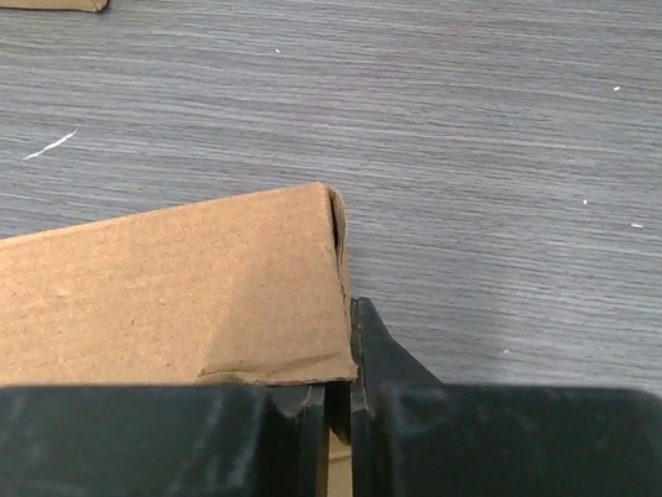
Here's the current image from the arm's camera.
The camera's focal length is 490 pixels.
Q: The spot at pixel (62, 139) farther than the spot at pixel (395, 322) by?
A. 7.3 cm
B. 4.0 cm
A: B.
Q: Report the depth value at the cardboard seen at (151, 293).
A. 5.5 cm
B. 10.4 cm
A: B.
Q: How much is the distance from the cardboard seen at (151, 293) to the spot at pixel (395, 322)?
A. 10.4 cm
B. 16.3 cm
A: A.
